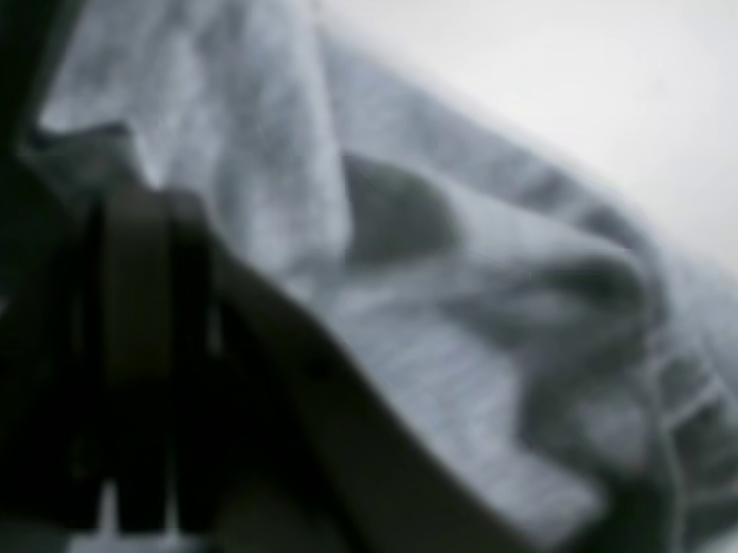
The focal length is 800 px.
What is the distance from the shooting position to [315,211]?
19.6 centimetres

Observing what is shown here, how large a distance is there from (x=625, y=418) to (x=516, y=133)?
0.095m

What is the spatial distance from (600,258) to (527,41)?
0.065 metres

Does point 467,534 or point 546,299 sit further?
point 546,299

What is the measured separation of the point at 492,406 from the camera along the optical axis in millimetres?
252

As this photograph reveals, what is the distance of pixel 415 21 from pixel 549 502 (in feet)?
0.512

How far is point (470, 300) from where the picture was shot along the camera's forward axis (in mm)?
233

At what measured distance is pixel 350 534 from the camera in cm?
6.4

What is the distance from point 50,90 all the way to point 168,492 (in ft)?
0.321

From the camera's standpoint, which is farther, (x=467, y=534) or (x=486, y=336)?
(x=486, y=336)

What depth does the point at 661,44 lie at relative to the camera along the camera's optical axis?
27.0cm

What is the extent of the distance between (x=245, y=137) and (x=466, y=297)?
0.269 feet

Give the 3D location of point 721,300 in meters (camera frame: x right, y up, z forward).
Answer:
(0.111, -0.009, 0.299)

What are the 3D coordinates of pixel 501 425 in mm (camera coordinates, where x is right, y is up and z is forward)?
(37, -45, 256)

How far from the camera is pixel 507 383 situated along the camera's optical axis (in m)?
0.252

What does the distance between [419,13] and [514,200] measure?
0.059m

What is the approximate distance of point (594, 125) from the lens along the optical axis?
26.2cm

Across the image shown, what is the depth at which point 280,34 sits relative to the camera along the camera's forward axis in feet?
0.588

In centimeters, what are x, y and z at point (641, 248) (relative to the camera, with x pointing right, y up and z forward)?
(7.8, 0.8, 26.9)

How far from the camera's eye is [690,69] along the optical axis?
0.280 meters

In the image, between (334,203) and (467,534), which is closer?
(467,534)
